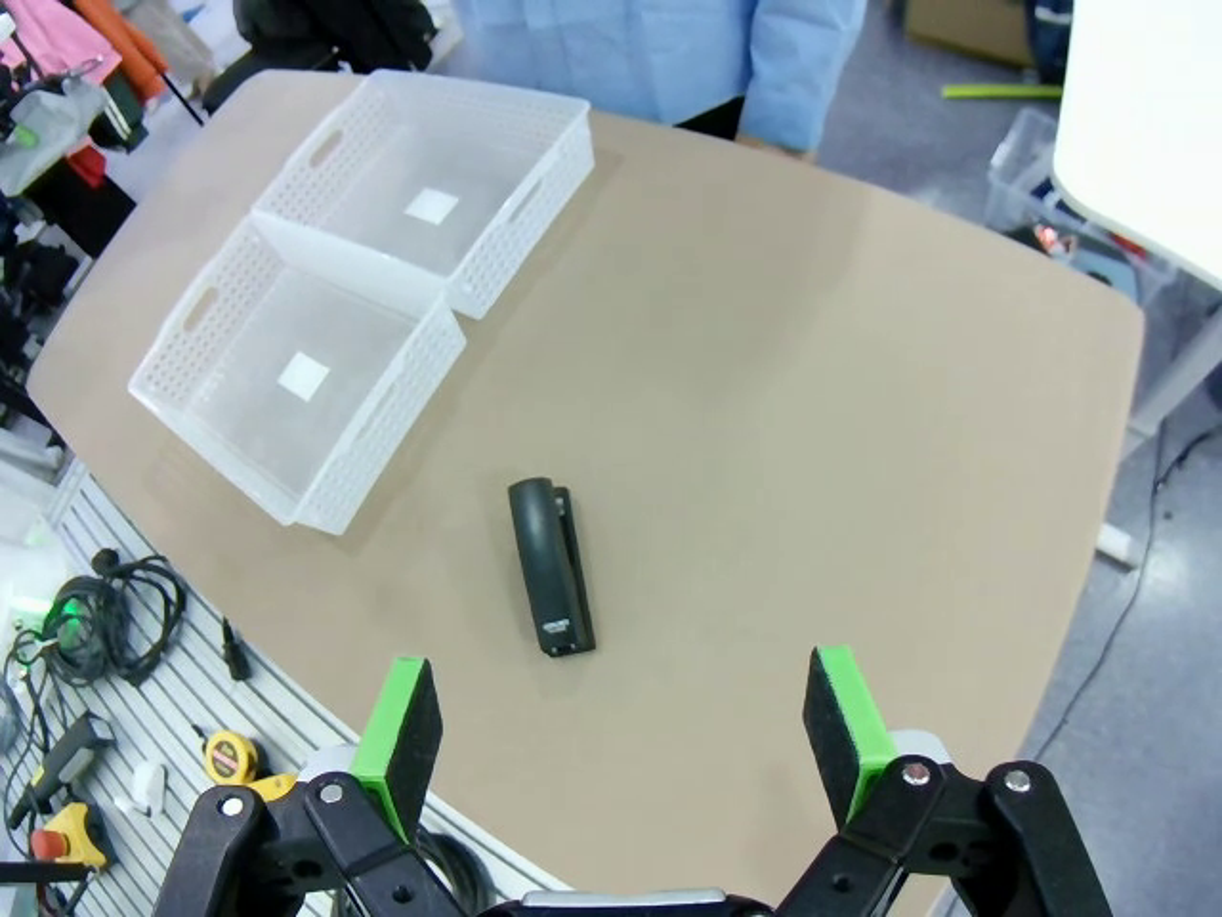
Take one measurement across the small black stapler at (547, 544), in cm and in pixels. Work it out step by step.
Real size ~ 11.6 cm
Endpoints: (536, 479), (566, 654)
Size in pixels = sqrt((566 - 536)**2 + (654 - 479)**2) = 178 px
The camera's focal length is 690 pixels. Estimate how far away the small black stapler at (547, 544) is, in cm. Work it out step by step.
Depth = focal length * real size / size in pixels = 690 * 11.6 / 178 = 45.0 cm
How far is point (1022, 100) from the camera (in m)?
1.648
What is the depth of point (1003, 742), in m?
0.376
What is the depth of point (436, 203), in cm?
63.8
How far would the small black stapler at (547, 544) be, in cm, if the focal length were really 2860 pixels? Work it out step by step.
Depth = focal length * real size / size in pixels = 2860 * 11.6 / 178 = 186.4 cm
